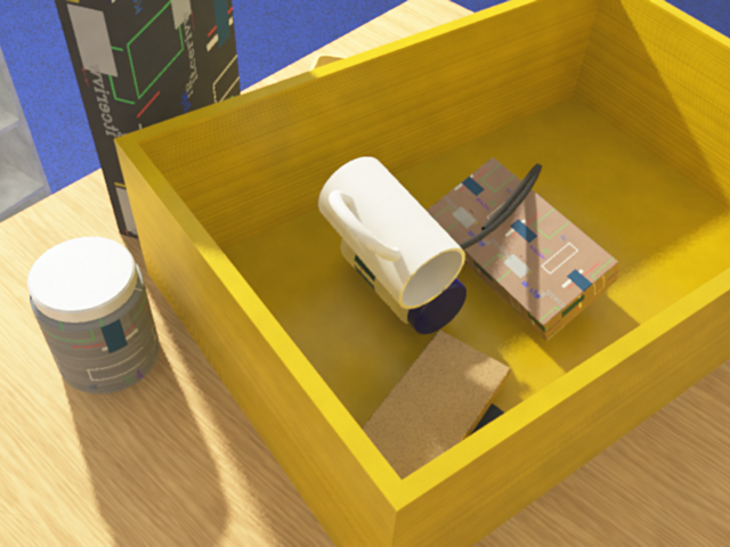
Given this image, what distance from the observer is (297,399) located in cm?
52.7

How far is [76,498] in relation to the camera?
24.75 inches

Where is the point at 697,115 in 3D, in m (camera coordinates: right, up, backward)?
(0.372, 0.177, -0.867)

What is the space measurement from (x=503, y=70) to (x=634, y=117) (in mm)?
182

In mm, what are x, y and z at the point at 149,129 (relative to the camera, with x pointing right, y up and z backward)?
(-183, 123, -673)

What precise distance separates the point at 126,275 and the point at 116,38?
0.191 meters

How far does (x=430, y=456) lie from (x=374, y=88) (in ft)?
1.218

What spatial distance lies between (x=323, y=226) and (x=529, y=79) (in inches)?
12.53

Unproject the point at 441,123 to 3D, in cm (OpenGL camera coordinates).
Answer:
(8.8, 17.1, -89.0)

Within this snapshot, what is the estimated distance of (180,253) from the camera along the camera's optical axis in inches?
24.94

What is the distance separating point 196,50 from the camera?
767 millimetres

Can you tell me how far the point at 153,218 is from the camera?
2.176 ft

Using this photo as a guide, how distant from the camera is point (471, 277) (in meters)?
0.798

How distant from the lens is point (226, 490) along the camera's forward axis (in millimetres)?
637

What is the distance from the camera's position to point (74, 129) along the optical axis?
93.85 inches

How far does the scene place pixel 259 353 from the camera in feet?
1.835

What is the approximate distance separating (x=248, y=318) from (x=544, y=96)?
0.588m

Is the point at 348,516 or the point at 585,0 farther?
the point at 585,0

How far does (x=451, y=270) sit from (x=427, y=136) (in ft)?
0.963
